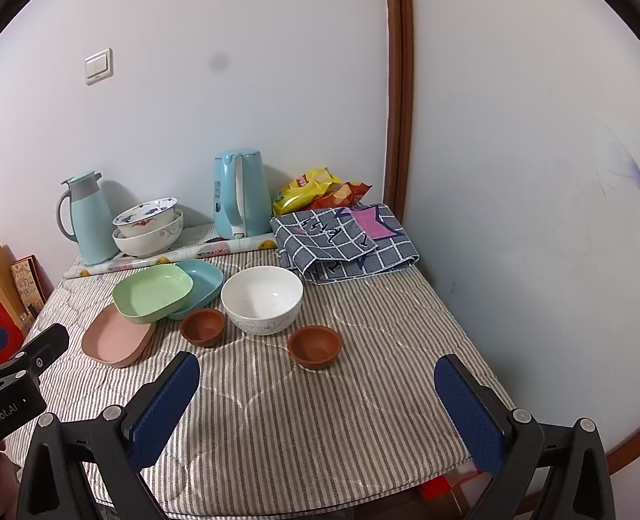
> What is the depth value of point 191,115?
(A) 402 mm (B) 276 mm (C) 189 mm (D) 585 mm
(D)
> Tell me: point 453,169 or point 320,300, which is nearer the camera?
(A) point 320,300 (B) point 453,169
(A)
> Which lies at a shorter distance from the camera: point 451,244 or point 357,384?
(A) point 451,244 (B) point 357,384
(B)
